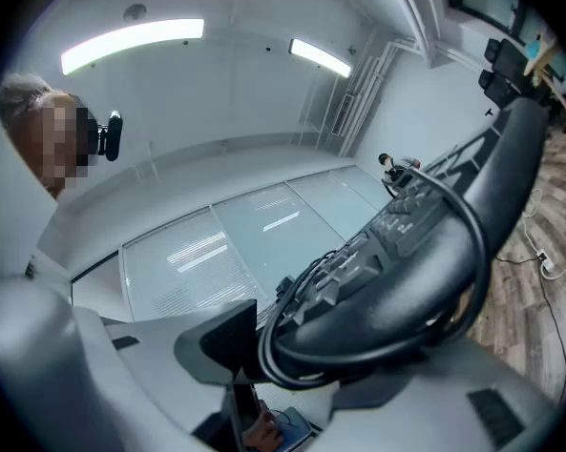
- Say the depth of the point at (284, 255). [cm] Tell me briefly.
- Along the camera's viewing axis, the point at (284, 255) is 134.3 centimetres out.
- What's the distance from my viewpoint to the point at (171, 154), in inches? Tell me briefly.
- Relative to the camera, the point at (171, 154) sits at a depth of 66.9 inches.
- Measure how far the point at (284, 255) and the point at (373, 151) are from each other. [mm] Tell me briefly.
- The point at (284, 255) and the point at (373, 151) are 3060 millimetres apart.
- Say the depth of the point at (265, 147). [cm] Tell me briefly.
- Relative to the camera, the point at (265, 147) sits at a depth of 261.0 centimetres.
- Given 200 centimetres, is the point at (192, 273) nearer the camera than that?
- yes
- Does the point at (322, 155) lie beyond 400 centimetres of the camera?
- no
